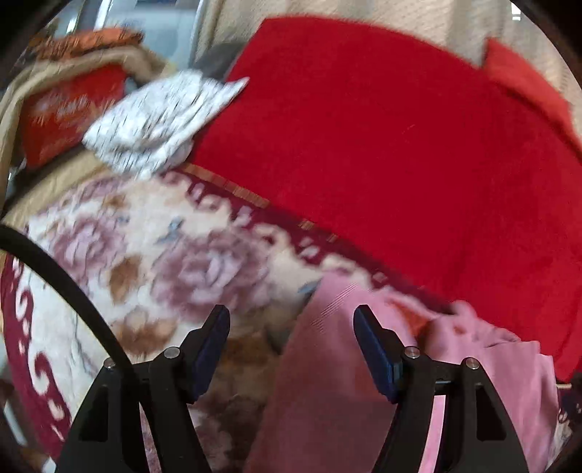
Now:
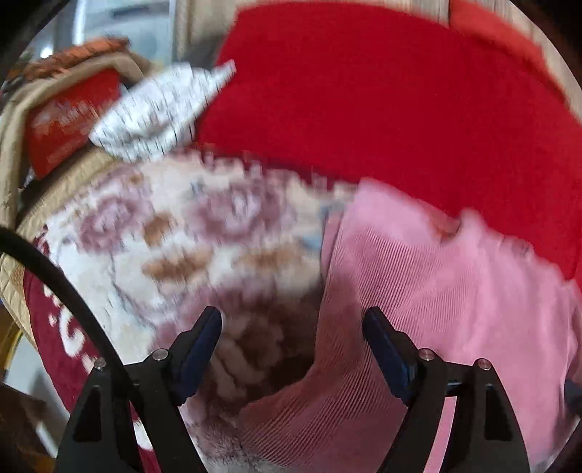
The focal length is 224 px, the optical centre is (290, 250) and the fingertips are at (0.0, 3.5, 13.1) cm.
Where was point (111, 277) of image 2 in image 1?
[74, 326]
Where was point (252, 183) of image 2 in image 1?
[234, 237]
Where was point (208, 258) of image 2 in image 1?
[168, 334]
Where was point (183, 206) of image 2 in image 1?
[157, 251]
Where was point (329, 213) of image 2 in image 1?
[308, 301]
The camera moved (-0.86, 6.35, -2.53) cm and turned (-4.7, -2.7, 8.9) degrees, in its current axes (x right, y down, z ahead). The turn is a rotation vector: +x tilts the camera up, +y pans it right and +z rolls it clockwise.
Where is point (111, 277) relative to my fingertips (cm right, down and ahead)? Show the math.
In image 1: (74, 326)
Lens distortion: too large to triangulate
Depth by eye ≈ 16.5 cm
Right of the camera ≈ -17.4 cm
Down from the camera ≈ 2.6 cm
Offset = (right, down, depth) - fingertips = (-17.4, 2.6, 16.5) - (0.0, 3.5, 13.1) = (-17.4, -0.9, 3.4) cm
Between the fingers? no
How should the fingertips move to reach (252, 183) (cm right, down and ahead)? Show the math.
In image 1: (234, 237)
Lens distortion: small
Corrected for the turn = (234, 237) rotated by (4.7, 2.7, -8.9) degrees = (242, 227)
Parallax in y = 227 - 183 = 44 px
Pixels from centre = 227 - 250 = -23 px
Depth = (focal length · move down - pixels from centre · move ahead) / parallax = (224 · 6.35 - (-23) · (-2.53)) / 44 = (1422.4 - 58.19) / 44 = 1364.21 / 44 = 31.0 cm
Right of the camera ≈ -5.4 cm
Down from the camera ≈ -9.6 cm
Offset = (right, down, depth) - fingertips = (-5.4, -9.6, 31.0) - (0.0, 3.5, 13.1) = (-5.4, -13.1, 17.9) cm
Between the fingers? no
